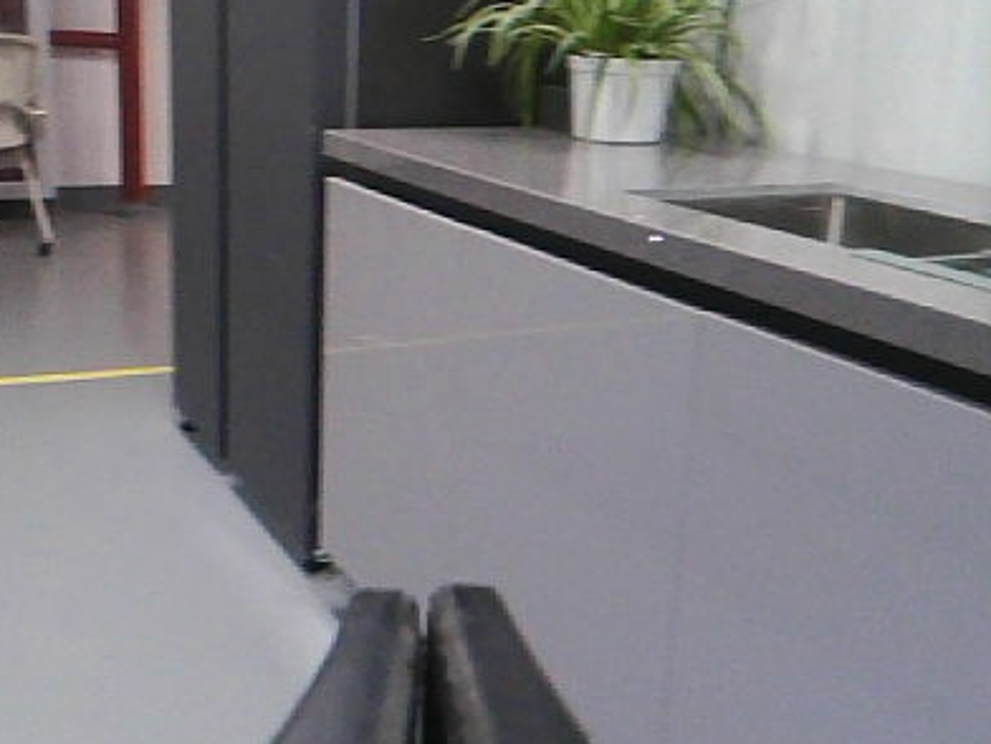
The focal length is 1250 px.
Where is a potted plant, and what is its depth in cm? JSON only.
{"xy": [597, 6], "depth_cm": 195.3}
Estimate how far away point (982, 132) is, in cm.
167.4
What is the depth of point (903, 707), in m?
1.04
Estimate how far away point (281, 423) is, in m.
2.39
